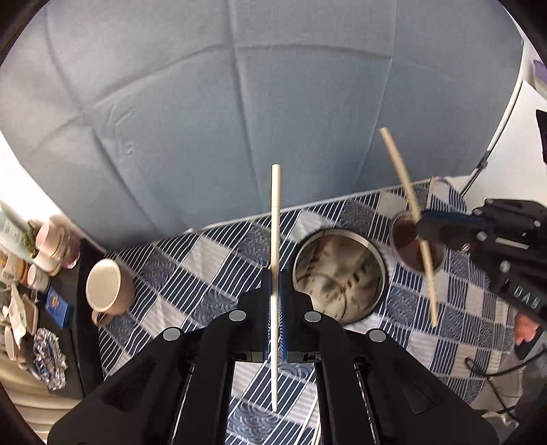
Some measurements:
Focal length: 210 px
(1) Using depth, how far is the surface at x=230, y=261 from the surface at x=256, y=57 in cm?
Solution: about 32.4 cm
(2) Locate a beige mug and estimate the distance from the camera (cm). Not visible? Then just say can't see it.
Solution: x=106, y=291, 28.6 cm
